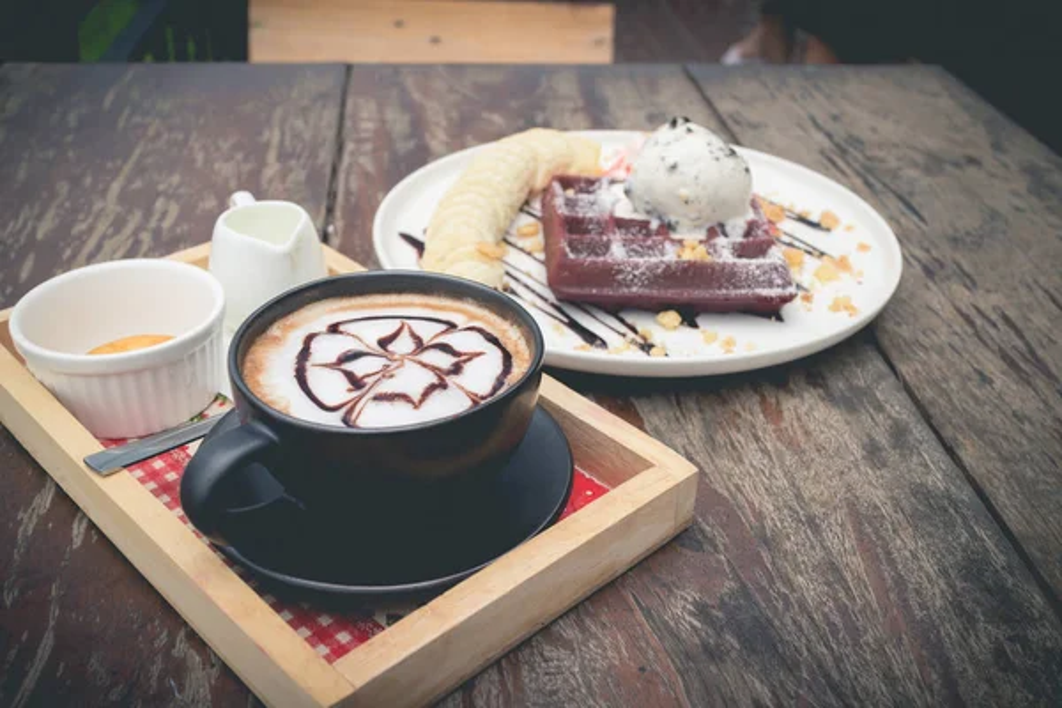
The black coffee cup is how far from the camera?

~49.1 centimetres.

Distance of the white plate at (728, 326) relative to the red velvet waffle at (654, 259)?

~4.8 centimetres.

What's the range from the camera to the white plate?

~71.6 centimetres.

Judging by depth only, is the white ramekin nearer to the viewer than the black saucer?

No.

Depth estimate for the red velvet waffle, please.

~72.2 centimetres.

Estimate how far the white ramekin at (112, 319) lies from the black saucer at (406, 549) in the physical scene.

~19.5 centimetres.

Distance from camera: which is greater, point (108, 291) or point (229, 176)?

Point (229, 176).

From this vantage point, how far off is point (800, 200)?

~86.4 centimetres.

